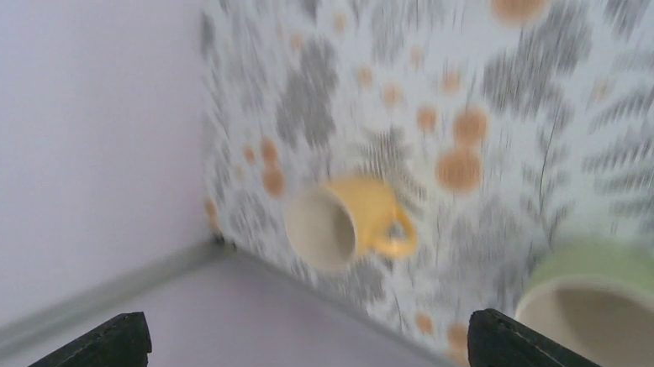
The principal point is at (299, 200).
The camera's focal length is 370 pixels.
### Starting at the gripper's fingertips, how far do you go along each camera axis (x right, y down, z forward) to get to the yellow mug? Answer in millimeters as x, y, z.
[54, -30, 218]

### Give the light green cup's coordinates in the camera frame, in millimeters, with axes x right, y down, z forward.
[227, 82, 285]

